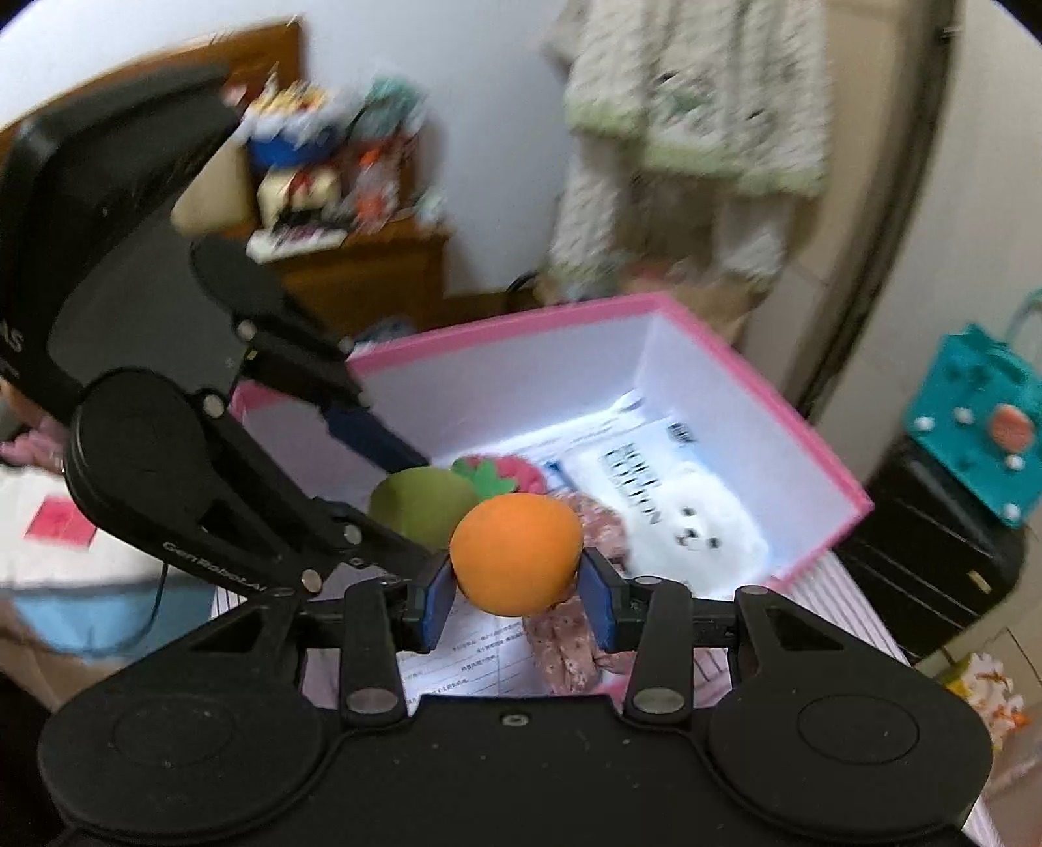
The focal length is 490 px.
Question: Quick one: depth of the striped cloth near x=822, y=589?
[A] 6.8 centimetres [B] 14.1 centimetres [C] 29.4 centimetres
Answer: C

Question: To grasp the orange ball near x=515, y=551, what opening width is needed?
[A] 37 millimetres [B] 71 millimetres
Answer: A

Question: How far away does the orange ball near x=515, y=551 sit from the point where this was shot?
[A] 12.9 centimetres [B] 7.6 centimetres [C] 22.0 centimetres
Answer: A

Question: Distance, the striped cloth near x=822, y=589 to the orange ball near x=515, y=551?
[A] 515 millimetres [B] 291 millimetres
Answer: B

